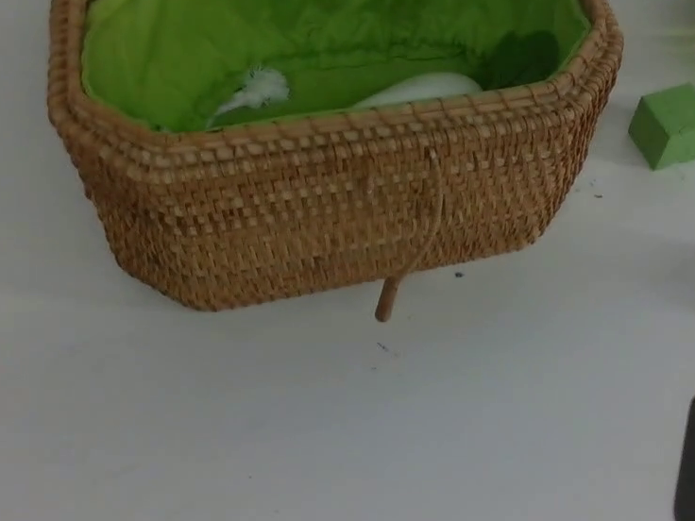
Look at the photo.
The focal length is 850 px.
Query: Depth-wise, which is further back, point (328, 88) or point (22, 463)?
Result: point (328, 88)
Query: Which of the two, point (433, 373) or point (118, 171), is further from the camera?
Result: point (433, 373)
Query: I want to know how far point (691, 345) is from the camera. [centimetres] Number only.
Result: 45.9
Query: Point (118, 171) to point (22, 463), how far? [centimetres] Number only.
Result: 15.8
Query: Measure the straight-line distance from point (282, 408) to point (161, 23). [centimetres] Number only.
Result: 20.7
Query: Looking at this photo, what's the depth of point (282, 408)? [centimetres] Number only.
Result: 43.6
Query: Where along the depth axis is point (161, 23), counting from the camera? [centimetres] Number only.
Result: 44.5
